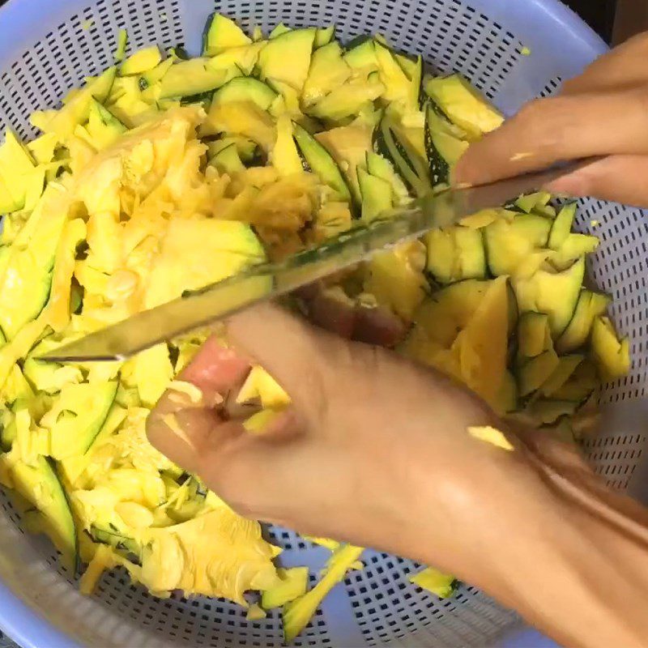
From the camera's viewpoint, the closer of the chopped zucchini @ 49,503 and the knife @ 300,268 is the knife.
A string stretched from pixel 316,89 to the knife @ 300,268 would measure 218 millimeters.
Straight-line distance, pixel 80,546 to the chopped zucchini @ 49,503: 25 millimeters.
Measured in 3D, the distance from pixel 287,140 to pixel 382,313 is 93 millimeters.
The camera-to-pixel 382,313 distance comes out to 516 millimeters.
